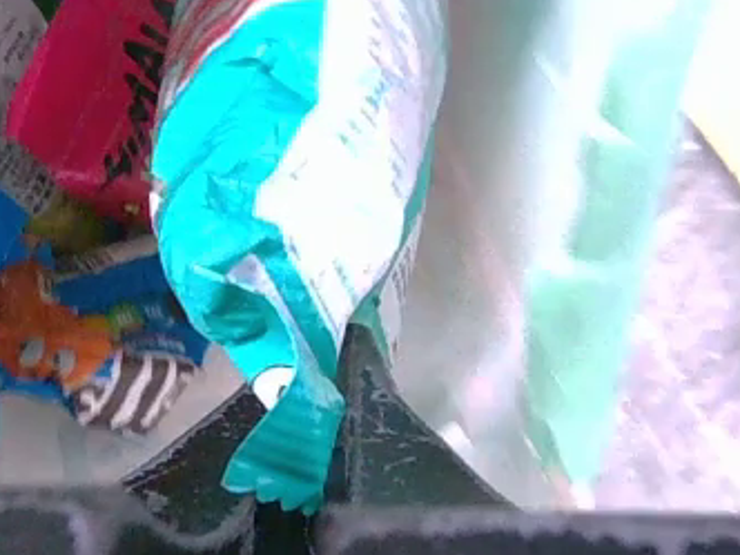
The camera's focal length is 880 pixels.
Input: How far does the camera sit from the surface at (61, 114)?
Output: The camera sees the surface at (61, 114) at a depth of 19.4 cm.
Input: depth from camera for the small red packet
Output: The distance from the camera to the small red packet is 20.2 cm.
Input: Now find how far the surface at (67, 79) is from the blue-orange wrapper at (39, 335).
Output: The vector from the blue-orange wrapper at (39, 335) to the surface at (67, 79) has a length of 6.5 cm.
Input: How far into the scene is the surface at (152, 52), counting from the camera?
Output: Looking through the camera, the surface at (152, 52) is about 21.4 cm away.
